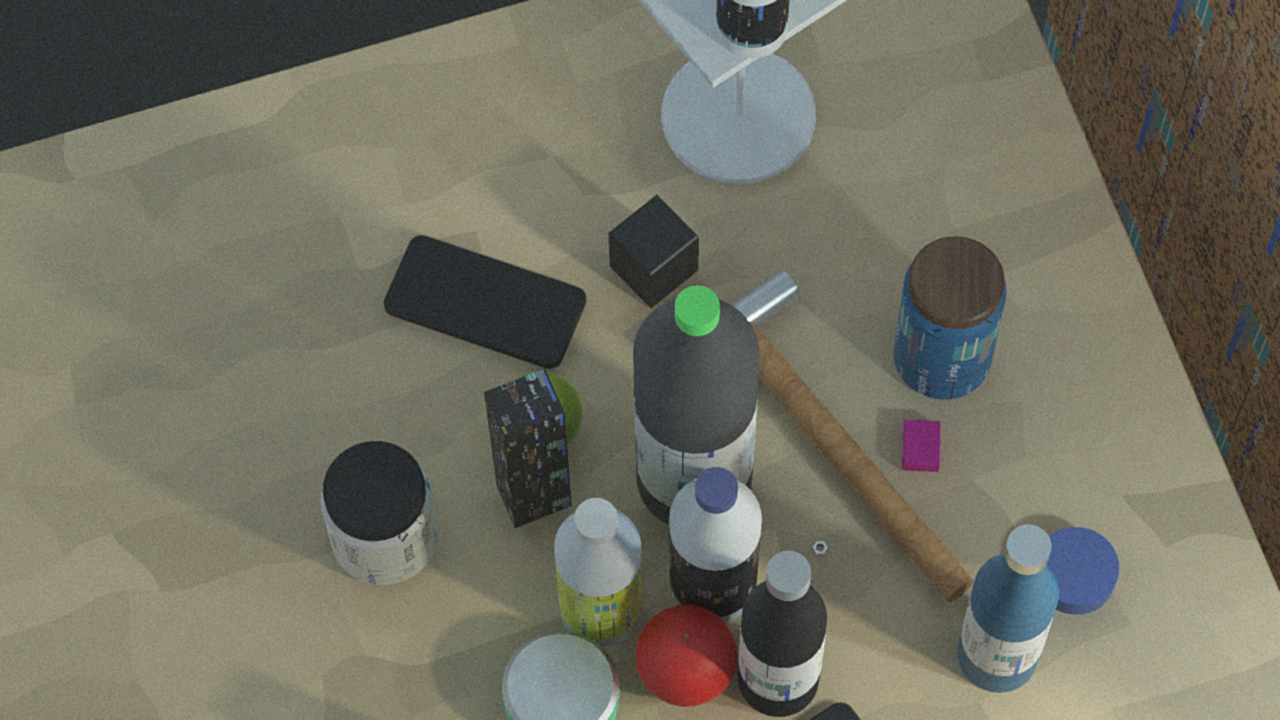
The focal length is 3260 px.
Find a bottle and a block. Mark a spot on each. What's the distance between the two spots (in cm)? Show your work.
Bottle: at (599, 573), depth ≈ 228.8 cm
Block: at (921, 445), depth ≈ 246.2 cm
Gap in the image plane ≈ 25.6 cm
Depth gap = 246.2 − 228.8 = 17.4 cm
Distance = √(gap in the image plane² + depth gap²) = √(25.6² + 17.4²) = 31.0 cm
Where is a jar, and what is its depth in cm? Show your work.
Pixel: (949, 317)
Edge pixels: (899, 310), (999, 325)
Size in the image = √((999 − 899)² + (325 − 310)²) = 101 px
Actual size ≈ 7.4 cm
Depth = focal length × actual size / size in the image = 3260 × 7.4 / 101 = 238.9 cm
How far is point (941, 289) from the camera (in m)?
2.37
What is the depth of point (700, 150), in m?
2.57
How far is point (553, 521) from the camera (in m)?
2.46
